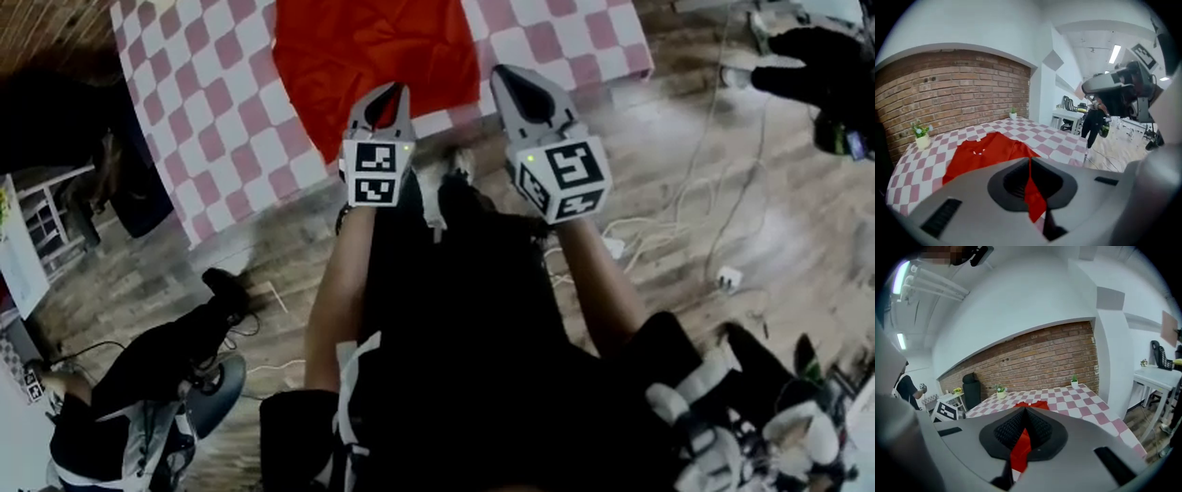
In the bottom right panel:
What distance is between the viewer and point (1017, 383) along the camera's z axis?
933 mm

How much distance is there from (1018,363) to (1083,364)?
2.507 ft

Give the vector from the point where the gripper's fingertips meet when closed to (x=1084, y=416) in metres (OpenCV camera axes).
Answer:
(0.333, 0.203, 0.197)

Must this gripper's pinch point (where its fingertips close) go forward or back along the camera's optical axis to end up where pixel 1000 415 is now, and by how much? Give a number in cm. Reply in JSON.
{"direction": "back", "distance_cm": 2.8}

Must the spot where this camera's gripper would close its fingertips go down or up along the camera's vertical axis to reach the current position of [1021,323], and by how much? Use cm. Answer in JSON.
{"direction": "up", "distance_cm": 53.8}

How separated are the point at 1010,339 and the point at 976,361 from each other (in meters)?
0.731

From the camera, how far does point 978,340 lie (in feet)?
2.731

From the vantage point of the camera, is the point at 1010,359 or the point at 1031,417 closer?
the point at 1031,417

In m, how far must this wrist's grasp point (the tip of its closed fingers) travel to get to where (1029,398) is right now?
0.638

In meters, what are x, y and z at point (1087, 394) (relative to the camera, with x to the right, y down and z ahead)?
(0.505, 0.193, 0.478)

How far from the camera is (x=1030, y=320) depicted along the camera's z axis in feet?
2.029

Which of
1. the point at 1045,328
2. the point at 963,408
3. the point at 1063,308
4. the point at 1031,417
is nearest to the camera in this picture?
the point at 1031,417

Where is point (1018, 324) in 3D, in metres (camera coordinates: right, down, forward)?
(-0.086, -0.470, 0.659)

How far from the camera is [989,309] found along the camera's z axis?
70.5cm

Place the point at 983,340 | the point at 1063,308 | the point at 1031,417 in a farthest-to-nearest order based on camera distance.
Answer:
the point at 983,340 > the point at 1063,308 > the point at 1031,417

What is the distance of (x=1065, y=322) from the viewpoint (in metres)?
0.591

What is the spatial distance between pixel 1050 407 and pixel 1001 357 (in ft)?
2.682

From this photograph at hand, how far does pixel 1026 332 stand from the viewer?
0.722m

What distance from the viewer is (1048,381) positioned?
2.679ft

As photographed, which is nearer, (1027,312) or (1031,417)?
(1031,417)

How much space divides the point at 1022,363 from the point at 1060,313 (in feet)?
2.199

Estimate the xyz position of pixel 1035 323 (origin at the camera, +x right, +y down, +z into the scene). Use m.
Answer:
(0.088, -0.455, 0.613)

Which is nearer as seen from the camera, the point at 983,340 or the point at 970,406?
the point at 983,340

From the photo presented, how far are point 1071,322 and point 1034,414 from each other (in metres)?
0.865

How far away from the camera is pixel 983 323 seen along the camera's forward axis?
768 mm

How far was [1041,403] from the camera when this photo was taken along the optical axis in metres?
0.534

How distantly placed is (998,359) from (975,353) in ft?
1.326
